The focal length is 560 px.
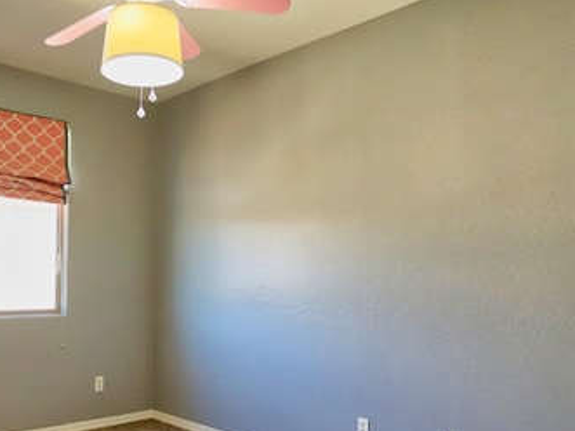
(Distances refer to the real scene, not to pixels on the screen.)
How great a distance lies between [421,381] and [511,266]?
718 millimetres

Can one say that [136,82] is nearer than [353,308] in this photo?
Yes

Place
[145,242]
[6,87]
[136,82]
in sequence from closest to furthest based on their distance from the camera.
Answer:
[136,82]
[6,87]
[145,242]

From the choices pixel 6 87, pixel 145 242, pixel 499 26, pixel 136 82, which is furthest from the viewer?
pixel 145 242

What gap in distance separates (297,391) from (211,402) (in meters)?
0.82

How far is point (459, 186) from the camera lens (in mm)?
2922

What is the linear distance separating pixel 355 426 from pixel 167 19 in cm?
232

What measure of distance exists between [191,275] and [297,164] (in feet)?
4.03

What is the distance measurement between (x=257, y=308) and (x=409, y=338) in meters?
1.08

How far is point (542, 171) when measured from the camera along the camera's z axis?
8.80 feet

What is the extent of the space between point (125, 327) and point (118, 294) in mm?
270

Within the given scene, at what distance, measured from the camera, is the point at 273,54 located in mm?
3744

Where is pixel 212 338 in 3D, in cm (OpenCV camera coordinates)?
(-54, 89, 397)

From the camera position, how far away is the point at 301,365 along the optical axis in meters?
3.43

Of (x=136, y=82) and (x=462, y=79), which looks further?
(x=462, y=79)

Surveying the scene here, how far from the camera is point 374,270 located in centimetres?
317

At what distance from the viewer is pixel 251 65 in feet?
12.8

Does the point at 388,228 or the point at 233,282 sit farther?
the point at 233,282

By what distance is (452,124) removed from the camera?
298 centimetres

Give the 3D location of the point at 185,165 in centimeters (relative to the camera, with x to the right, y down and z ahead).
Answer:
(-80, -37, 431)

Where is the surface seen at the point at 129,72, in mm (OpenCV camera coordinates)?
(-614, -549, 2164)

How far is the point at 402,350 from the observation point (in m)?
3.02

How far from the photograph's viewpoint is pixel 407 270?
3.05 metres
